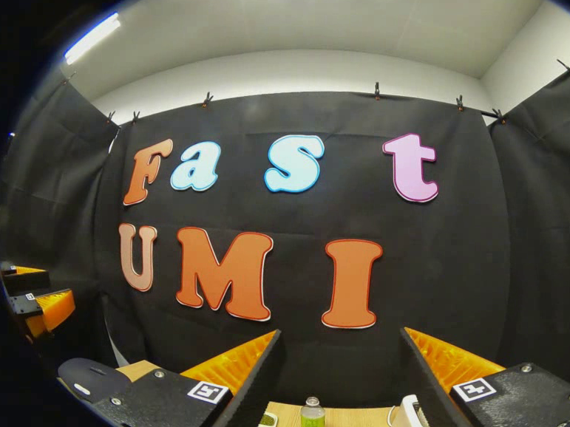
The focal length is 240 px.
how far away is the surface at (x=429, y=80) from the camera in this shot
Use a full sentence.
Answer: In this image, the depth of the surface at (x=429, y=80) is roughly 175.6cm.
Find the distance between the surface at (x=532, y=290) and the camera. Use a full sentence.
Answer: The z-distance from the camera to the surface at (x=532, y=290) is 40.0cm.
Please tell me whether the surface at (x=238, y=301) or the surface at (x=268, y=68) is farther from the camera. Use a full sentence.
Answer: Ranking the surface at (x=238, y=301) and the surface at (x=268, y=68) by depth, the farther comes out as the surface at (x=268, y=68).
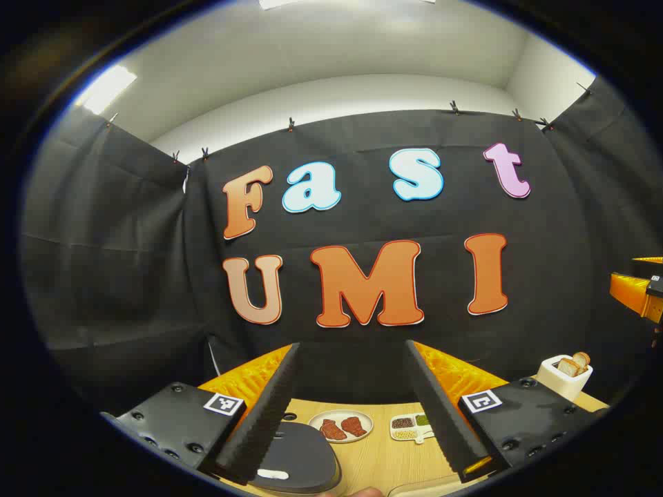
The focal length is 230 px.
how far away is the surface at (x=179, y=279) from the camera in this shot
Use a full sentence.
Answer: In this image, the depth of the surface at (x=179, y=279) is roughly 94.8cm.
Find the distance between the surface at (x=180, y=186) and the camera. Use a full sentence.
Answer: The z-distance from the camera to the surface at (x=180, y=186) is 109.0cm.
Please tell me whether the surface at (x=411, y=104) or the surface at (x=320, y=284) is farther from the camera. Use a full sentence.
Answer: Ranking the surface at (x=411, y=104) and the surface at (x=320, y=284) by depth, the farther comes out as the surface at (x=411, y=104).
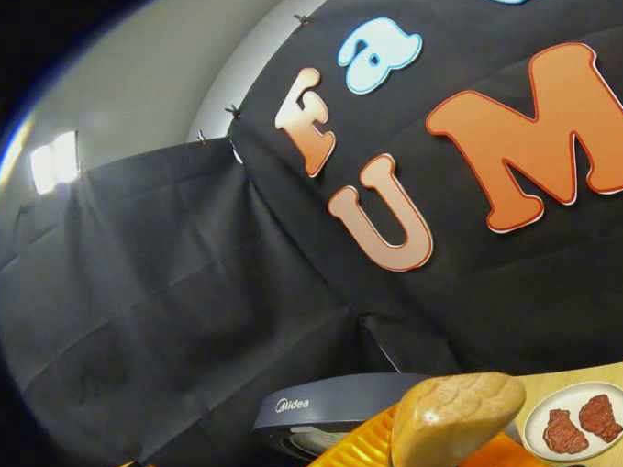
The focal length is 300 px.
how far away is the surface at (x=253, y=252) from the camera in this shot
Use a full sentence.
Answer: In this image, the depth of the surface at (x=253, y=252) is roughly 104.5cm.
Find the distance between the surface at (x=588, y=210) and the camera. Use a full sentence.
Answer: The z-distance from the camera to the surface at (x=588, y=210) is 32.7cm.
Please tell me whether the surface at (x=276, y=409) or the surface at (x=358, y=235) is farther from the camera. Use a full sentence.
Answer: Ranking the surface at (x=276, y=409) and the surface at (x=358, y=235) by depth, the farther comes out as the surface at (x=358, y=235).
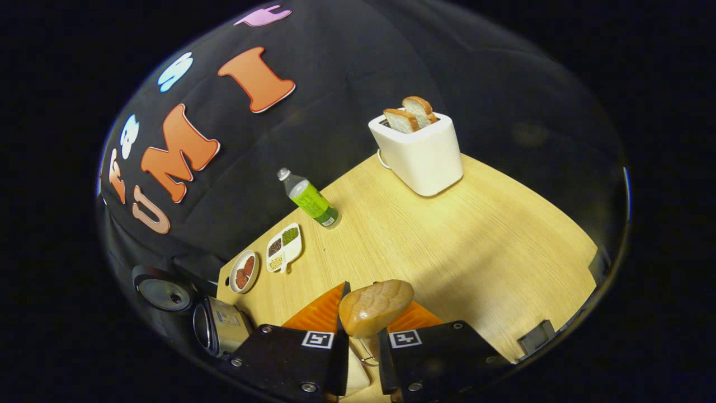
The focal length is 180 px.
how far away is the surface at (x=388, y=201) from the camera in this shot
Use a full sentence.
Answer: In this image, the depth of the surface at (x=388, y=201) is roughly 42.8cm.
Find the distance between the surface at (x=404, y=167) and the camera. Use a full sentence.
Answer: The z-distance from the camera to the surface at (x=404, y=167) is 33.8cm.
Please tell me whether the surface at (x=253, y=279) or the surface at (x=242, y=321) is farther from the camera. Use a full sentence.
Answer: Ranking the surface at (x=253, y=279) and the surface at (x=242, y=321) by depth, the farther comes out as the surface at (x=253, y=279).
